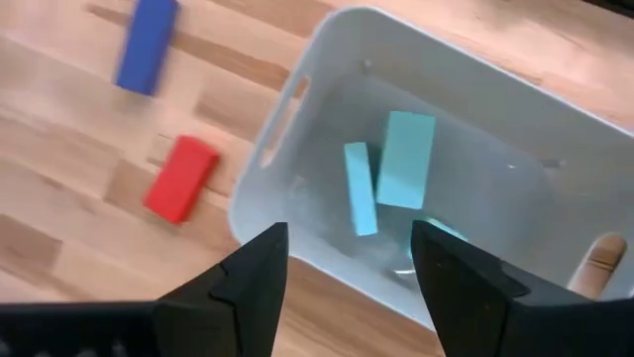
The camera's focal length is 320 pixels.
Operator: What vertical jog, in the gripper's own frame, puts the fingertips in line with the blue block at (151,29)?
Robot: Up by 77mm.
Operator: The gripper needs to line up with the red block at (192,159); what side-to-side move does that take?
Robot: Left by 107mm.
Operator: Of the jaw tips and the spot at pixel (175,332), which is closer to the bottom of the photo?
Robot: The spot at pixel (175,332).
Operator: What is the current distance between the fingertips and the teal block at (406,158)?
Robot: 111mm.
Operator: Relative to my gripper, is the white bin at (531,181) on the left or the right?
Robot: Right.
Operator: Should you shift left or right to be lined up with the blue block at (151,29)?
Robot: Left.
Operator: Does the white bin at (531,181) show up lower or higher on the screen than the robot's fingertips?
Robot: Higher.
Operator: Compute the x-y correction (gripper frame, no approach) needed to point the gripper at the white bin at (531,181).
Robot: Right by 141mm / down by 28mm.
